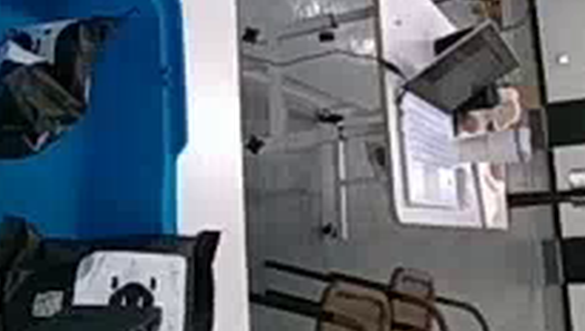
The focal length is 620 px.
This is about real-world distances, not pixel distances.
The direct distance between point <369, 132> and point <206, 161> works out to 0.8m.
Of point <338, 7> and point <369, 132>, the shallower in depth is point <369, 132>.
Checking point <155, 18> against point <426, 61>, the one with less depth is point <155, 18>.
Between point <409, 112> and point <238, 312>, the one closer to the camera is point <238, 312>.
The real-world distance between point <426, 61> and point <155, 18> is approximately 1.1m.
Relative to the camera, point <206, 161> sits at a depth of 0.6m.
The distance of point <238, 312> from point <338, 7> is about 2.4m.
